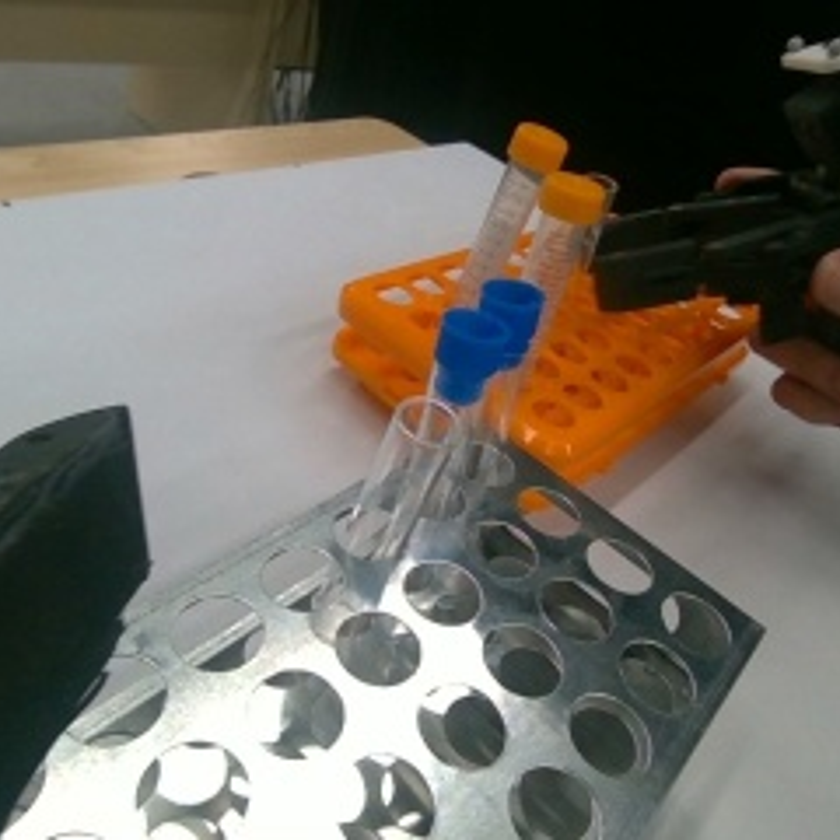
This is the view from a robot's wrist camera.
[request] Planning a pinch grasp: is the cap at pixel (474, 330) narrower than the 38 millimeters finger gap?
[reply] Yes.
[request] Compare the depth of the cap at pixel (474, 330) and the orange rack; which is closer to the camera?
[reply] cap
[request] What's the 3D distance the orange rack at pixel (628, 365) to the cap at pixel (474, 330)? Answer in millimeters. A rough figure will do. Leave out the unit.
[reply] 182
